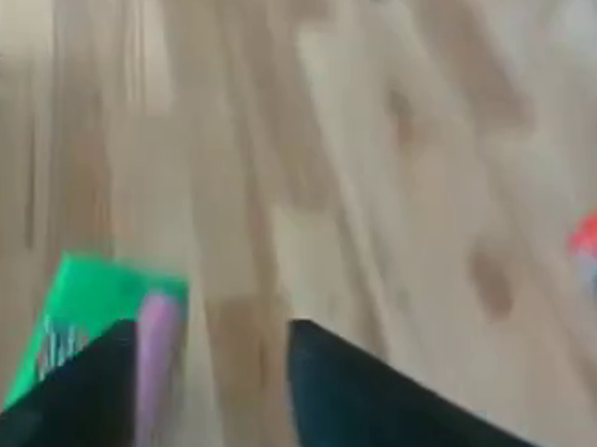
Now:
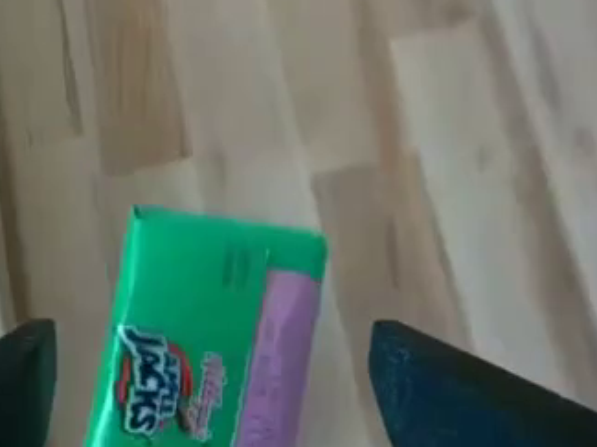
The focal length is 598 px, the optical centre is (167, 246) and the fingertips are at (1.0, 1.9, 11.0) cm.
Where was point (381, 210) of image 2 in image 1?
[257, 334]
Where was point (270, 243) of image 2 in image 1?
[157, 280]
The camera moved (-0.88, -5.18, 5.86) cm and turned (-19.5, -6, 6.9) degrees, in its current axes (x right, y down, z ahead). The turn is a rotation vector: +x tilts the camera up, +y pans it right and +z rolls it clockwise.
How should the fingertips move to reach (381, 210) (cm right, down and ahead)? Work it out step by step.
Match in image 1: (257, 334)
Lens distortion: small
Without the rotation = (257, 334) rotated by (19.5, 6, -6.9) degrees = (322, 112)
Parallax in y = 112 − 210 = -98 px
Pixels from centre = 112 − 246 = -134 px
Depth = (focal length × move down − pixels from centre × move ahead) ÷ parallax = (598 × (-5.18) − (-134) × 5.86) ÷ (-98) = (-3097.64 − (-785.24)) ÷ (-98) = -2312.4 ÷ (-98) = 23.6 cm
Right of the camera = (x − centre x) × depth ÷ focal length = (381 − 167) × 23.6 ÷ 598 = 8.4 cm
Down from the camera = (y − centre y) × depth ÷ focal length = (210 − 246) × 23.6 ÷ 598 = -1.4 cm
Offset = (right, down, depth) − fingertips = (8.4, -1.4, 23.6) − (1.0, 1.9, 11.0) = (7.4, -3.3, 12.6) cm
Between the fingers? no
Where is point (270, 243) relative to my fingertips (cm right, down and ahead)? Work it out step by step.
Match in image 1: (157, 280)
Lens distortion: small
Without the rotation = (157, 280) rotated by (19.5, 6, -6.9) degrees = (213, 69)
Parallax in y = 69 − 243 = -174 px
Pixels from centre = 69 − 246 = -177 px
Depth = (focal length × move down − pixels from centre × move ahead) ÷ parallax = (598 × (-5.18) − (-177) × 5.86) ÷ (-174) = (-3097.64 − (-1037.22)) ÷ (-174) = -2060.42 ÷ (-174) = 11.8 cm
Right of the camera = (x − centre x) × depth ÷ focal length = (270 − 167) × 11.8 ÷ 598 = 2.0 cm
Down from the camera = (y − centre y) × depth ÷ focal length = (243 − 246) × 11.8 ÷ 598 = -0.1 cm
Offset = (right, down, depth) − fingertips = (2.0, -0.1, 11.8) − (1.0, 1.9, 11.0) = (1.0, -2.0, 0.8) cm
Between the fingers? maybe
